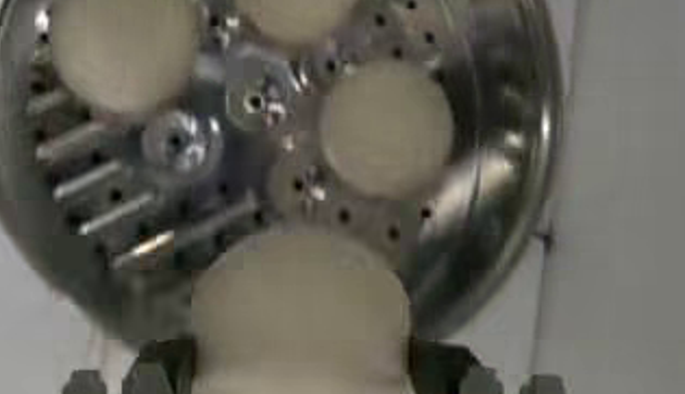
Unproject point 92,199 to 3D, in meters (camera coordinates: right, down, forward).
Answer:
(-0.132, 0.001, 0.363)

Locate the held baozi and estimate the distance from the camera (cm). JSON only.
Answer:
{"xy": [296, 323], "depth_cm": 21.8}

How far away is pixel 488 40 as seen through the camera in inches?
15.57

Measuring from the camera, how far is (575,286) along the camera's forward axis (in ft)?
1.945

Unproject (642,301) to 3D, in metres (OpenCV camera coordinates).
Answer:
(0.208, 0.073, 0.521)

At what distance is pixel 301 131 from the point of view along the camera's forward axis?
0.405 meters

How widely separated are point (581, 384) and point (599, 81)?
254 mm

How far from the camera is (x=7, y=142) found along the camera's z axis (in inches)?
12.92

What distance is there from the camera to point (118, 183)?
0.369m

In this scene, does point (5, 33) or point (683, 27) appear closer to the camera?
point (5, 33)

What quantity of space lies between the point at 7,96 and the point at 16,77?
0.015m

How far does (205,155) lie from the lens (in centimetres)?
38.6

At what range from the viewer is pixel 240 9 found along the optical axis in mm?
393

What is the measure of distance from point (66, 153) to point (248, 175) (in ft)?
0.324

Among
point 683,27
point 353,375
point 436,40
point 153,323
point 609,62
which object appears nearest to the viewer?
point 353,375

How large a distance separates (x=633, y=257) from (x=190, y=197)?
0.334m

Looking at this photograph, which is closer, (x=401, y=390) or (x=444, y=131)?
(x=401, y=390)

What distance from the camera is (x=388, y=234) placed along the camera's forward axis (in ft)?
1.345
